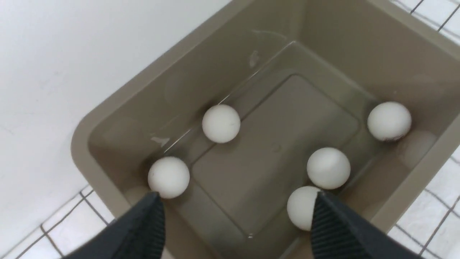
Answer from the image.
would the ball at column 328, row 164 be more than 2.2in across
no
